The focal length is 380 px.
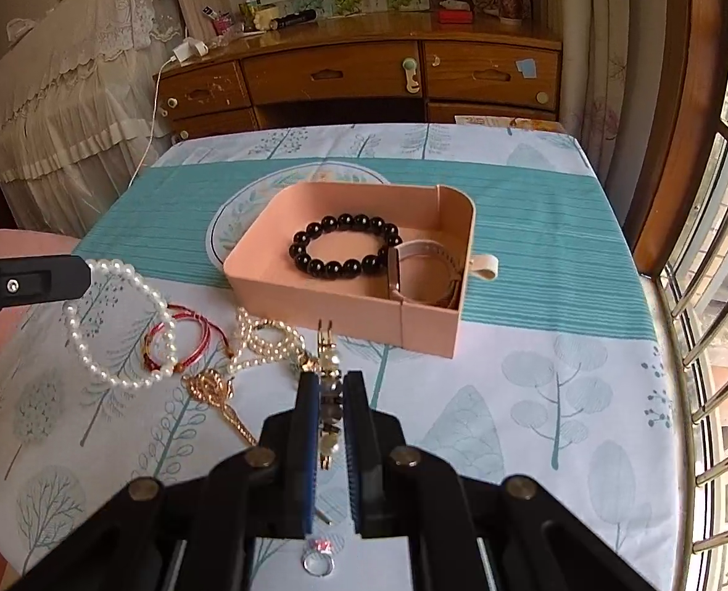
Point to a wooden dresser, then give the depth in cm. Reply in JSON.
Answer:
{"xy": [359, 76], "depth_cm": 83.5}

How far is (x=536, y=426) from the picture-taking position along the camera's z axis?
0.683 feet

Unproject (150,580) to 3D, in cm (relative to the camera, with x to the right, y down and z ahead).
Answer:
(-3.6, 5.1, 4.4)

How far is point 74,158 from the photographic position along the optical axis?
1.112m

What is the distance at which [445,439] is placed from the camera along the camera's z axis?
0.698 ft

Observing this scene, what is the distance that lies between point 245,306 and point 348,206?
132 millimetres

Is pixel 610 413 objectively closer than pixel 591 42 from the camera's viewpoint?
Yes

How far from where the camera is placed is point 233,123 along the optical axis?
1018 millimetres

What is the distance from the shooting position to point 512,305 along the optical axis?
27.2cm

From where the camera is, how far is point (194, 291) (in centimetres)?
32.4

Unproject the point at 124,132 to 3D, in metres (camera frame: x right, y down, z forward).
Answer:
(-0.796, -0.551, 0.999)

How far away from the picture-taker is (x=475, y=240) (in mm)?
324

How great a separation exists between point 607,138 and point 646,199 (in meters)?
0.222

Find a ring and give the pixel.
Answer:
(319,559)

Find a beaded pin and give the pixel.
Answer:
(326, 353)

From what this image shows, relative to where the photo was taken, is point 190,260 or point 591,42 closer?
point 190,260

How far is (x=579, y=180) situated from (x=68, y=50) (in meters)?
1.686

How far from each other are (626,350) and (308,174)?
15.06 inches

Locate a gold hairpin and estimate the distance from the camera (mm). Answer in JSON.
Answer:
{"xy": [220, 402], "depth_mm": 238}

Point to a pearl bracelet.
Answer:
[121, 322]

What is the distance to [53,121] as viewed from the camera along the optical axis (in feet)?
3.309

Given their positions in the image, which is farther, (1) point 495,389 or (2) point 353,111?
(2) point 353,111
